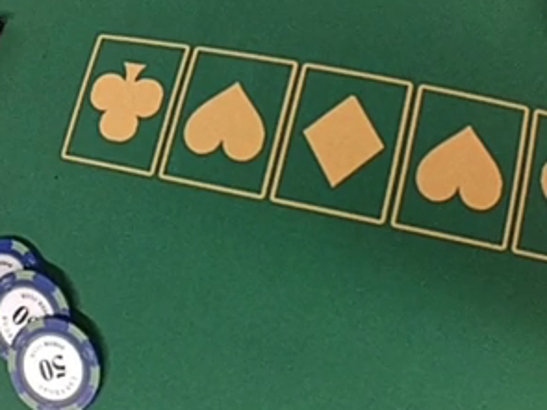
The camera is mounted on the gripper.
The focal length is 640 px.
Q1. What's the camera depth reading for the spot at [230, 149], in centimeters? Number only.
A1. 24.3

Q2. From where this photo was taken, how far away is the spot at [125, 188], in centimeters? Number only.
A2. 24.8

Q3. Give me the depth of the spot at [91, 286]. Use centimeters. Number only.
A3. 24.3

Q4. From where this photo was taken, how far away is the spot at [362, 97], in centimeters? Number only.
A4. 23.8

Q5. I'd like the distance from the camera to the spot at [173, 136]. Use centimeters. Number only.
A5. 24.8

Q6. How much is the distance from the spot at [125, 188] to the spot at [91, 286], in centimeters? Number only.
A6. 4.1

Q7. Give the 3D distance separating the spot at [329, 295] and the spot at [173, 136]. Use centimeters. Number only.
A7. 8.6

